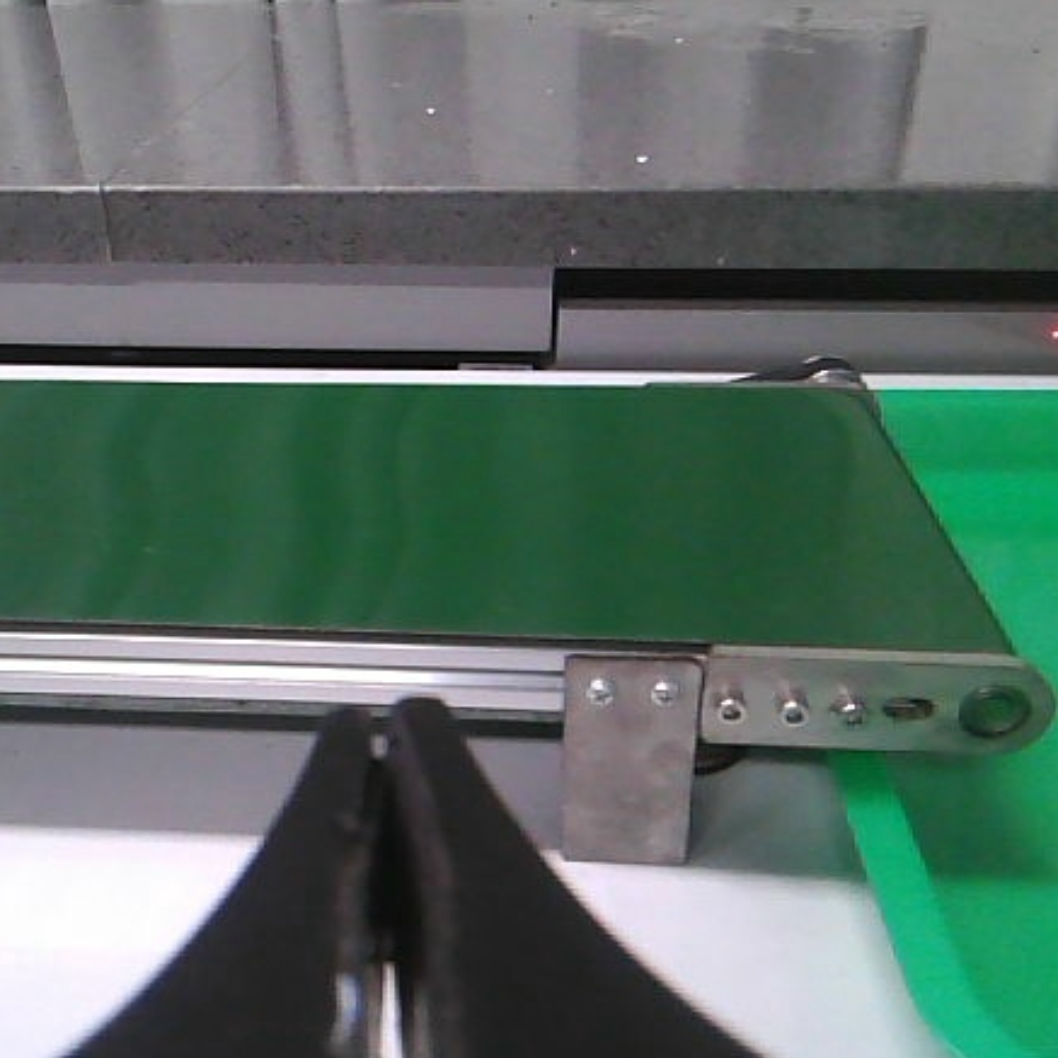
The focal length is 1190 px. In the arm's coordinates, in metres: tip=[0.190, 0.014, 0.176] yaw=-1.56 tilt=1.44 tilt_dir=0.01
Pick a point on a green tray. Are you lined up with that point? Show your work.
Green tray: pixel (1008, 863)
Where the gripper would land if lowered straight down: below the picture
Error right in the picture ≈ 0.159 m
Error up in the picture ≈ 0.148 m
Picture right, in the arm's axes = (cos(yaw), sin(yaw)) = (cos(-1.56), sin(-1.56)) = (0.011, -1.000)
Picture up, in the arm's axes = (-sin(yaw), cos(yaw)) = (1.000, 0.011)
Move = error right × picture right + error up × picture up = 0.159 × (0.011, -1.000) + 0.148 × (1.000, 0.011) = (0.150, -0.157) m
New position = tip + move = (0.190, 0.014) + (0.150, -0.157) = (0.340, -0.143) m
Distance to move = √(0.150² + (-0.157)²) = 0.217 m
Lined up (within 0.02 m)? 0.217 ≥ 0.02, so no
